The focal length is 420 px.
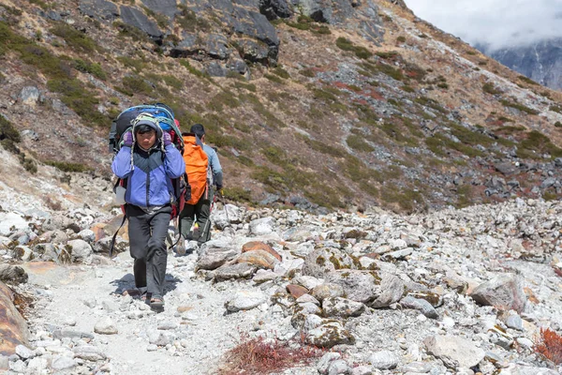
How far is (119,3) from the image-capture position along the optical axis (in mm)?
30719

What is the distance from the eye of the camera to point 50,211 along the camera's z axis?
1016 cm

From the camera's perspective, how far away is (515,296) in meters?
5.80

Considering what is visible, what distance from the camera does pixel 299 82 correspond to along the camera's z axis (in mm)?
37531

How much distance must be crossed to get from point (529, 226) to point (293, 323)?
1476 cm

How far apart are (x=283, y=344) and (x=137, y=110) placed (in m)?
3.23

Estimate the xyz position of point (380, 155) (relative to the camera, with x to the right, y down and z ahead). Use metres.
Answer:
(6.92, -2.24, 29.16)

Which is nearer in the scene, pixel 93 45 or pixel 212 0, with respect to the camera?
pixel 93 45

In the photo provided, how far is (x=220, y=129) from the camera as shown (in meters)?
23.1

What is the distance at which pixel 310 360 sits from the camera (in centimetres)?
371

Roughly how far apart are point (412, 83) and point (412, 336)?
4482 centimetres

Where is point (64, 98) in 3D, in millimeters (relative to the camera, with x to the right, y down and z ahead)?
(-9097, -3713, 17625)

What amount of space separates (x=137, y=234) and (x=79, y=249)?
258 centimetres

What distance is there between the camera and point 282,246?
8.25 meters

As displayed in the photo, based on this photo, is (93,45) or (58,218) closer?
(58,218)

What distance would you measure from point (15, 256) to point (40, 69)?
1577cm

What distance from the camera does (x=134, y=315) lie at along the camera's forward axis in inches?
187

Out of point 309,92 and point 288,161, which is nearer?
point 288,161

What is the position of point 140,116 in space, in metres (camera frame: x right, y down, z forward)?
(-1.61, -0.81, 4.79)

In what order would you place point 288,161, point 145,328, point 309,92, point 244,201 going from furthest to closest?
point 309,92, point 288,161, point 244,201, point 145,328

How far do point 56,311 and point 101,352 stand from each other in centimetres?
123

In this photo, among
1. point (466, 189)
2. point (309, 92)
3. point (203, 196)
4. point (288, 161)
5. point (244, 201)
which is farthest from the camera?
point (309, 92)

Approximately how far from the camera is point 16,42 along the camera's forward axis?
19844 mm
